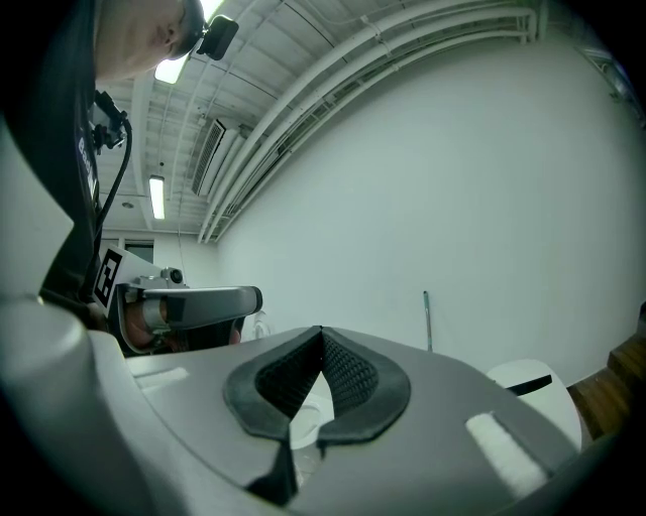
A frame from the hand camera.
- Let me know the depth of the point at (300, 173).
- 144.1 centimeters, roughly.
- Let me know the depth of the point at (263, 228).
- 183.3 centimeters, roughly.
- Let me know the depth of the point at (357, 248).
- 102.9 centimeters, roughly.
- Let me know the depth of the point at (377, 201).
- 94.9 centimeters, roughly.
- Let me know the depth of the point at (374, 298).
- 93.4 centimeters, roughly.
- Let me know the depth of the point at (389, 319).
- 86.3 centimeters, roughly.
